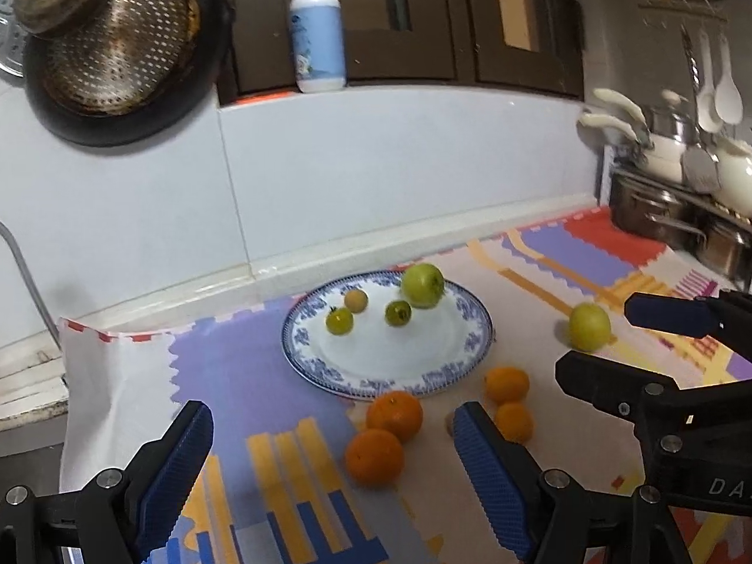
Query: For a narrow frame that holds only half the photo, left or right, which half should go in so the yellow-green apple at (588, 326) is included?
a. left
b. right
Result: b.
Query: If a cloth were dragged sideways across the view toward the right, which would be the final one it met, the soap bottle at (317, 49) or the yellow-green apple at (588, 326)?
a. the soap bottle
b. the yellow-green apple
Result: b.
